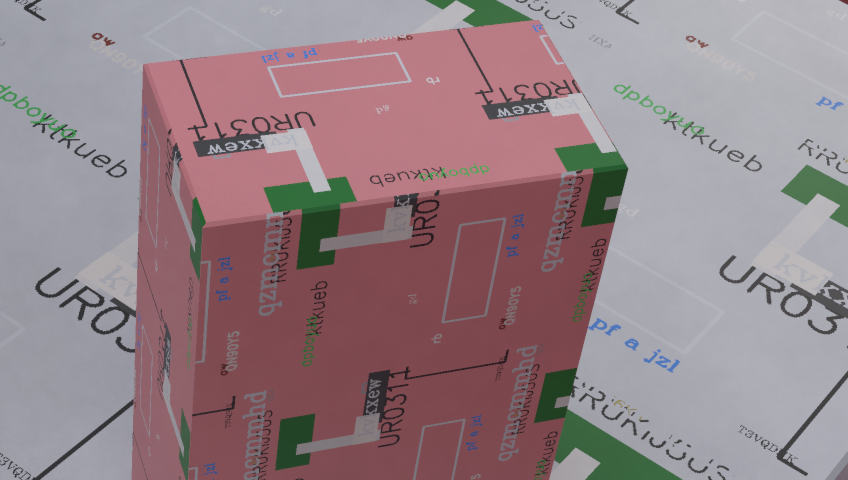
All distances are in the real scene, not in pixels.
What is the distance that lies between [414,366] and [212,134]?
7.8 cm

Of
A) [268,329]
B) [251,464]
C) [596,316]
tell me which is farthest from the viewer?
[596,316]

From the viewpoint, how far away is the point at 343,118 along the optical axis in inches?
17.51

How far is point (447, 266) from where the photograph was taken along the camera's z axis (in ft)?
1.469

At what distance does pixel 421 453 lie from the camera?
19.44 inches

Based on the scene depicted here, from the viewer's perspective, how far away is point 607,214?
0.454m

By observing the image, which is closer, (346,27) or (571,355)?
(571,355)

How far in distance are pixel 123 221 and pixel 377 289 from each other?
234mm

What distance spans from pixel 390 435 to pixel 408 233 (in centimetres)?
7.0

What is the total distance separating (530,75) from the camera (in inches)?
18.30

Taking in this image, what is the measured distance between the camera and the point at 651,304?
66.1cm

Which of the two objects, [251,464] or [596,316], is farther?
[596,316]

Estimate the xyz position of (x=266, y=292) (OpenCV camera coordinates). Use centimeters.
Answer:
(-3.5, 1.2, 43.4)

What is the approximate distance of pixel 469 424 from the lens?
0.492 m

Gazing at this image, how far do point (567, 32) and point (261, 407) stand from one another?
345 millimetres

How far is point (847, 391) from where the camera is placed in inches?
25.28

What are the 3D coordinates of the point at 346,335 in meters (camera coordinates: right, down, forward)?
(-0.018, 0.022, 0.453)

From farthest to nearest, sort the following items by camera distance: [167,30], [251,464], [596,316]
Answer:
[167,30] → [596,316] → [251,464]

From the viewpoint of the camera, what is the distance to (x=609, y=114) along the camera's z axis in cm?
73.4

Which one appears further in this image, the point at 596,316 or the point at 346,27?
the point at 346,27

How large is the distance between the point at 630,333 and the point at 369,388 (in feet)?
0.652

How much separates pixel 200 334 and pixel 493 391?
86mm

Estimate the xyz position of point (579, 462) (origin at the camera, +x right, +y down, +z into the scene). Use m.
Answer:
(0.048, 0.069, 0.605)
